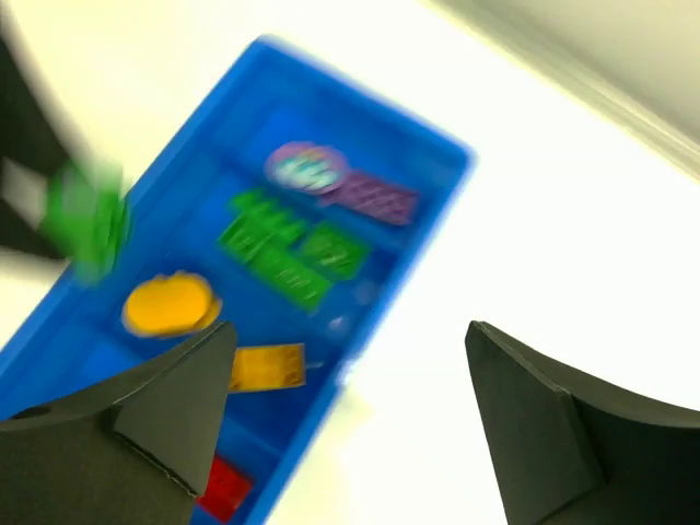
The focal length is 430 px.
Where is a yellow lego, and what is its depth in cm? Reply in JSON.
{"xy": [276, 366], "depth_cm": 33.1}
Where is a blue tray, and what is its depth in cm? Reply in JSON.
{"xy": [273, 101], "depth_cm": 39.1}
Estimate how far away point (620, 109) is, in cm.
42.3
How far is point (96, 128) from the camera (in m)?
0.40
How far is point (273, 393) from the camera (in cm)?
34.5
